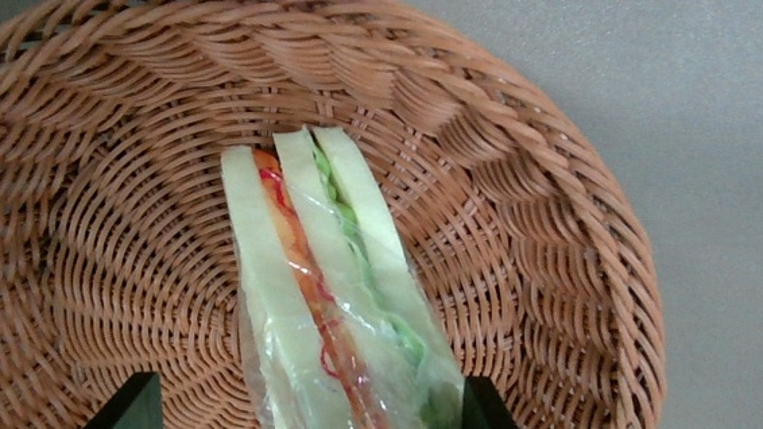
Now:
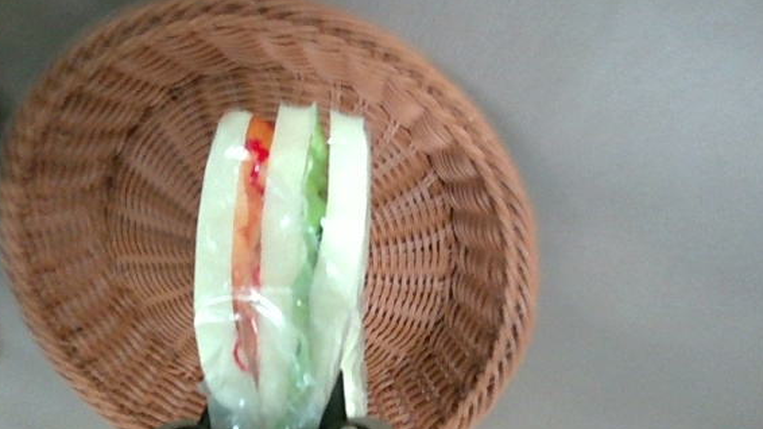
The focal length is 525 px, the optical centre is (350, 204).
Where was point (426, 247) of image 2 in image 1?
[482, 296]
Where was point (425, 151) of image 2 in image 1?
[463, 166]
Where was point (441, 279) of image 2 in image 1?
[507, 335]
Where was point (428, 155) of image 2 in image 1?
[467, 170]
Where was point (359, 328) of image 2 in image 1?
moved
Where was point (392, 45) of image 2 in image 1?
[398, 11]
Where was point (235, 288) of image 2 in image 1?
moved
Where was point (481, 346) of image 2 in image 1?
[587, 428]
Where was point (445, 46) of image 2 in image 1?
[470, 9]
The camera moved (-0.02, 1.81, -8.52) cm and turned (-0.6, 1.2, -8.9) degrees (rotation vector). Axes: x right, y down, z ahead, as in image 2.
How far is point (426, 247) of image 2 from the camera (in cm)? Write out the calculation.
Same point in image 1: (482, 296)
Lens distortion: small
With the camera's turn undone = (482, 296) rotated by (0.6, -1.2, 8.9) degrees = (455, 308)
Parallax in y = 308 - 247 = 61 px
Pixels from centre = 308 - 204 = 104 px
Depth = (focal length * move down - pixels from centre * move ahead) / parallax = (525 * 1.81 - 104 * (-8.52)) / 61 = (950.25 - (-886.08)) / 61 = 1836.33 / 61 = 30.1 cm
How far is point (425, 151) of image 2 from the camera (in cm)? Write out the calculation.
Same point in image 1: (463, 166)
Lens distortion: small
With the camera's turn undone = (463, 166) rotated by (0.6, -1.2, 8.9) degrees = (457, 178)
Parallax in x = 457 - 425 = 32 px
Pixels from centre = 457 - 350 = 107 px
Depth = (focal length * move right - pixels from centre * move ahead) / parallax = (525 * (-0.02) - 107 * (-8.52)) / 32 = (-10.5 - (-911.64)) / 32 = 901.14 / 32 = 28.2 cm
